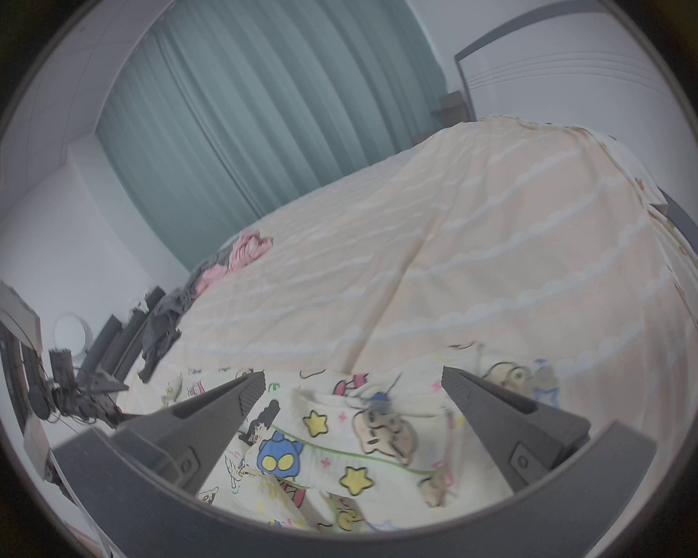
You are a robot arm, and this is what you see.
Q: For my depth test, please say which of point (190, 238) and point (333, 125) is the farther object.
A: point (190, 238)
Q: I'm trying to tell which is farther from the camera, point (298, 236) or point (331, 421).
A: point (298, 236)
Q: Is point (391, 349) in excess of 10cm from the lens?
A: yes
